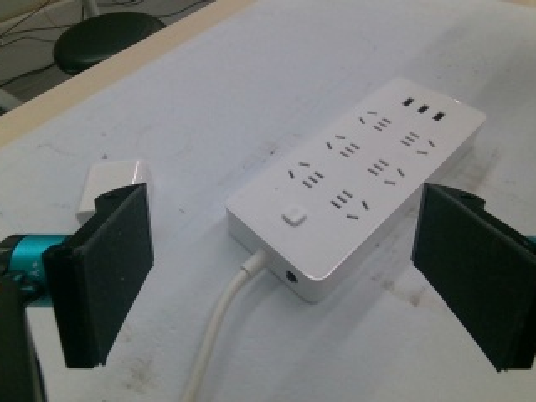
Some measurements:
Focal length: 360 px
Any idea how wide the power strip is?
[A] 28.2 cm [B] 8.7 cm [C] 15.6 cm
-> [B]
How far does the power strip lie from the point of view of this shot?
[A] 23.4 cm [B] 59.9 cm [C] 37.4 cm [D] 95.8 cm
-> [A]
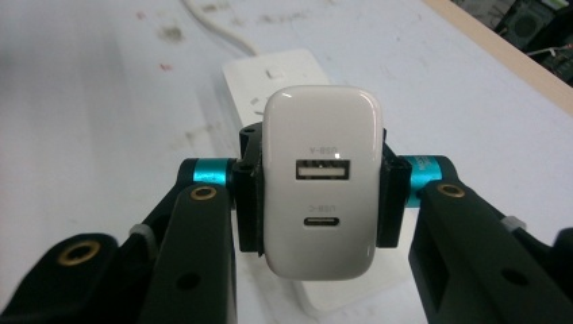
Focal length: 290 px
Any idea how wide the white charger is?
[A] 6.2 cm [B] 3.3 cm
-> [B]
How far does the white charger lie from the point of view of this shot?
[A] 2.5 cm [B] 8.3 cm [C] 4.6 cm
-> [B]
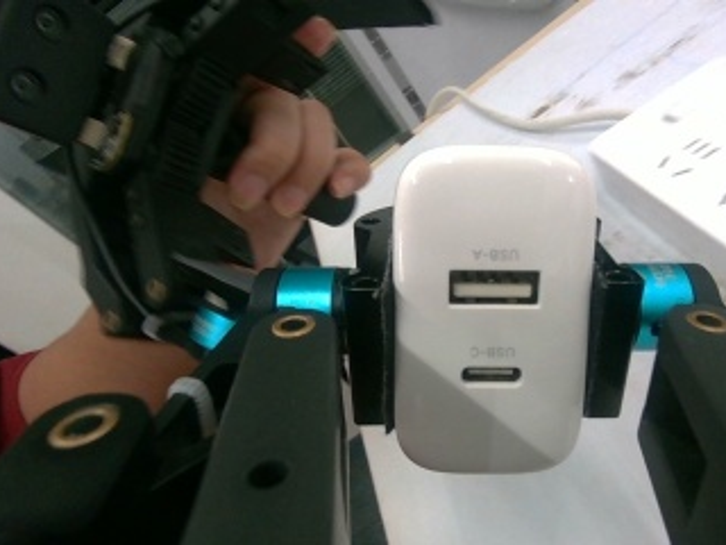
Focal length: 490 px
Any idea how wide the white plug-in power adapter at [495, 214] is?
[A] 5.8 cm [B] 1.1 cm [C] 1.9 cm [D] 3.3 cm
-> [D]
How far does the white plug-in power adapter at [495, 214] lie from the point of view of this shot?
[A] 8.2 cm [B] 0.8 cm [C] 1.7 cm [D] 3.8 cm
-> [A]
